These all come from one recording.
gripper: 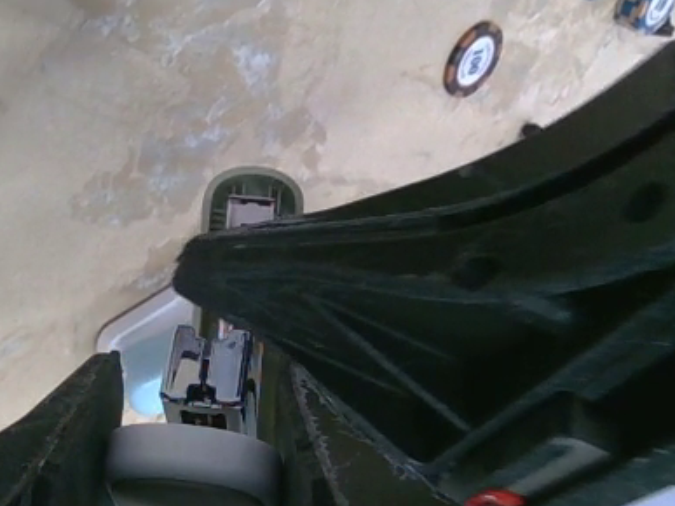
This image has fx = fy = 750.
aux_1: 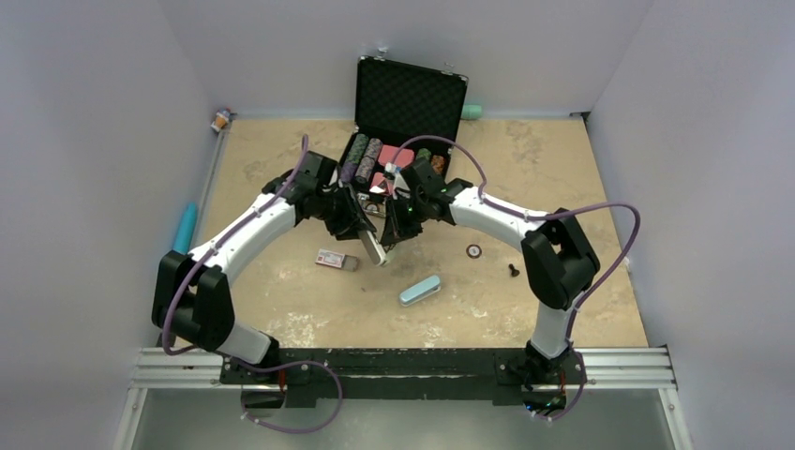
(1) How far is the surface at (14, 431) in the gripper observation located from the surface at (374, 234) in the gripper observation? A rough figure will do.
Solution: approx 4 inches
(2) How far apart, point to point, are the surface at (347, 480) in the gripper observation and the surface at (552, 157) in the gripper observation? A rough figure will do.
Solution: Roughly 3 inches.
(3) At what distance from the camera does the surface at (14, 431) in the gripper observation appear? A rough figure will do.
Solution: The camera is 4 inches from the surface at (14, 431) in the gripper observation.
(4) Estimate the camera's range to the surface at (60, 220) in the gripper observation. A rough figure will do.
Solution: 10 inches or so.
